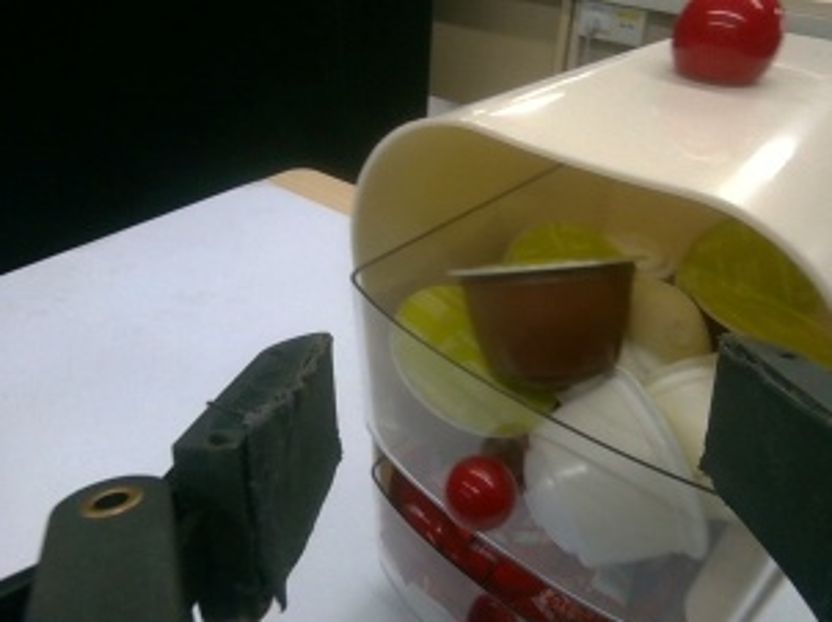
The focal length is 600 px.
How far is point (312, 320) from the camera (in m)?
0.408
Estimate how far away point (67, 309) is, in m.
0.403
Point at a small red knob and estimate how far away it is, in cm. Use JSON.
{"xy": [480, 491], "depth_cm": 13.4}
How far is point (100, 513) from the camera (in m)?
0.061
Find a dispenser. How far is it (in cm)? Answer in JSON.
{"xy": [764, 152], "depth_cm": 11.6}
